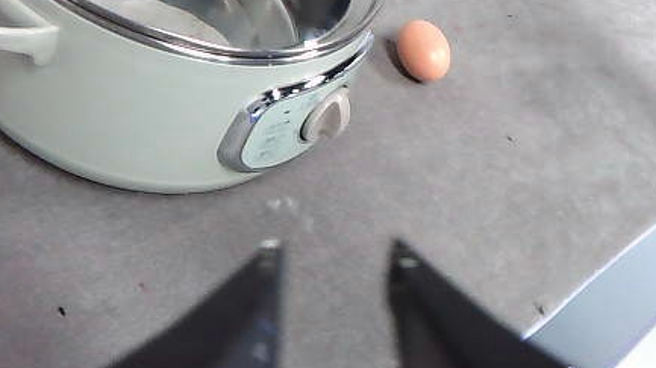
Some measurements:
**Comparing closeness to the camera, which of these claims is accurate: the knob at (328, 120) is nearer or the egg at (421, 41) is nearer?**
the knob is nearer

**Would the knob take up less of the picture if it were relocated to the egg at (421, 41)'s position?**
yes

